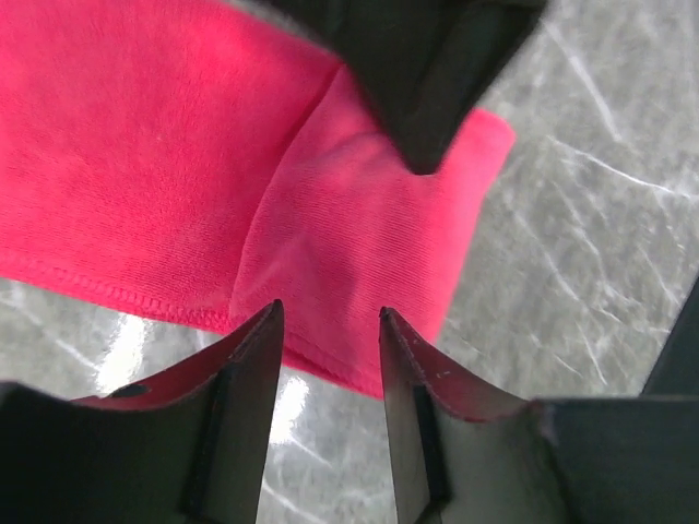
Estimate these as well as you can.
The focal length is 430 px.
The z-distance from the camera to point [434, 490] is 63mm.
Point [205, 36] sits 183mm from the camera.
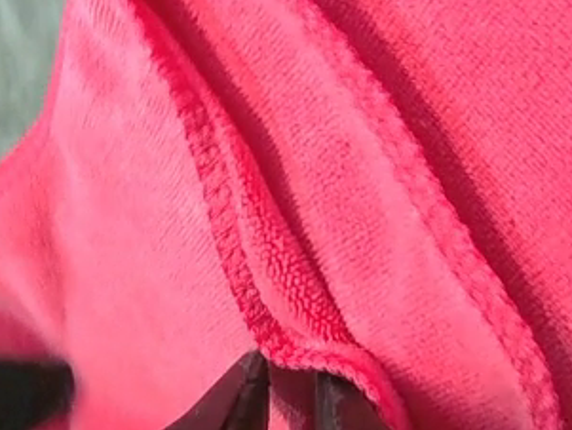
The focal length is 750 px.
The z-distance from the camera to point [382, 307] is 124mm.
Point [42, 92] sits 224mm from the camera.
